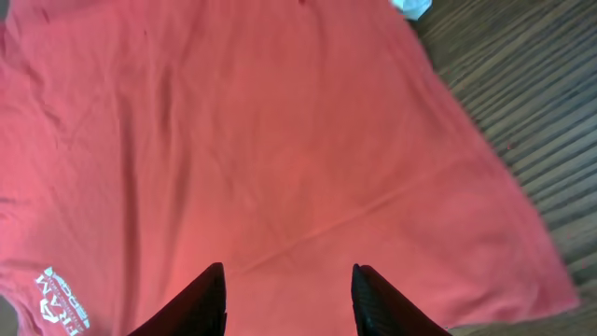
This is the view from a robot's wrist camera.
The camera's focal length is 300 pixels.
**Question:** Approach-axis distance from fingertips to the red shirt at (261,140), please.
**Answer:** That'd be 15.9 centimetres.

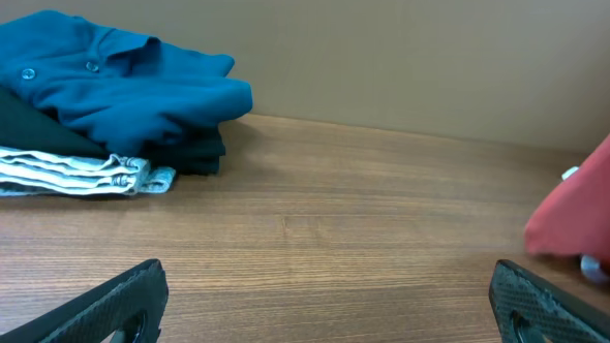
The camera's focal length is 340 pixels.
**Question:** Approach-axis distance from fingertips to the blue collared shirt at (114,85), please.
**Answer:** That'd be 28.9 centimetres.

